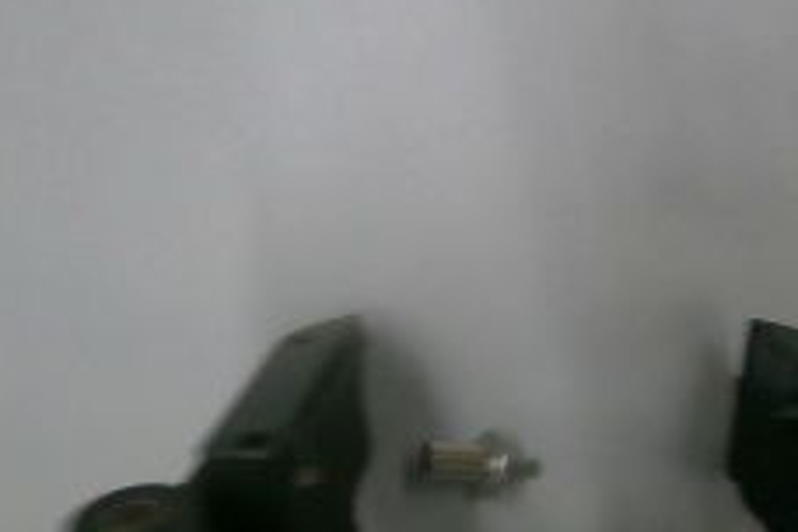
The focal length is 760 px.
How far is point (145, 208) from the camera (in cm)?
11.2
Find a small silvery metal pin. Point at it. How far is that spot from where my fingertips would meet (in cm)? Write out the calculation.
Where the fingertips would meet: pixel (535, 386), depth ≈ 11.2 cm
Small silvery metal pin: pixel (484, 467), depth ≈ 10.9 cm
Ahead = object depth - fingertip depth = 10.9 - 11.2 = -0.3 cm
Right of the fingertips ≈ -0.7 cm
Down from the fingertips ≈ 1.1 cm
Straight-line distance = √(ahead² + right² + down²) = √((-0.3)² + (-0.7)² + 1.1²) = 1.3 cm
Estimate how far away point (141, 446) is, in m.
0.111
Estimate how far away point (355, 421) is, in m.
0.089
